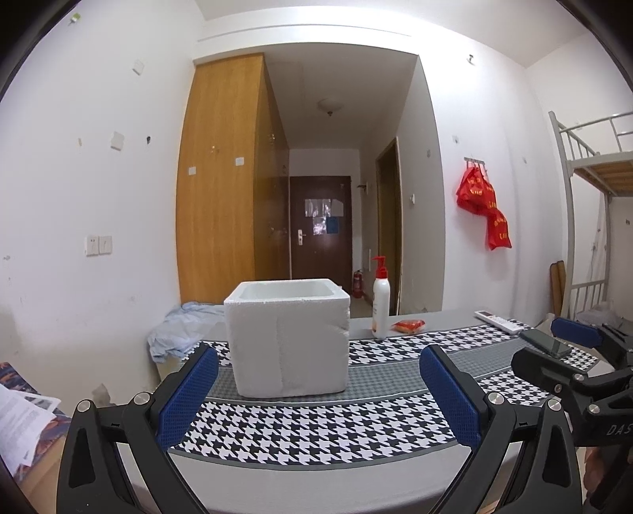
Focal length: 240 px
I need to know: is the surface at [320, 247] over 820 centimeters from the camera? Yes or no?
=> No
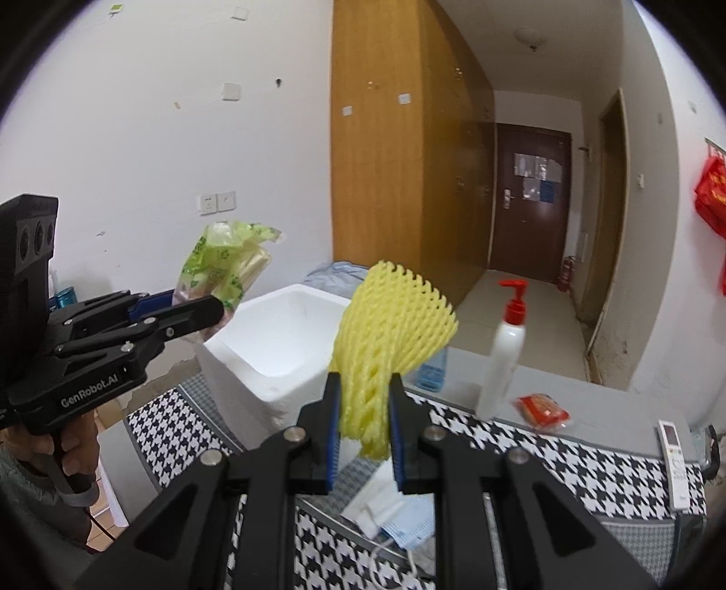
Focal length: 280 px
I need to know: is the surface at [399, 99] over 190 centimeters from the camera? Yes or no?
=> No
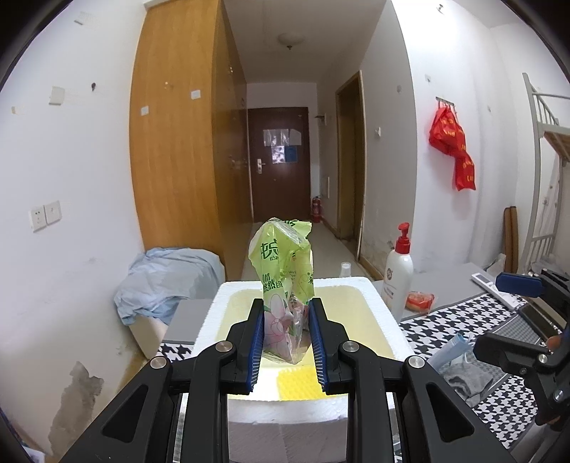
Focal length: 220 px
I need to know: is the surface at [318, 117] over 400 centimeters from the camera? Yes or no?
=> No
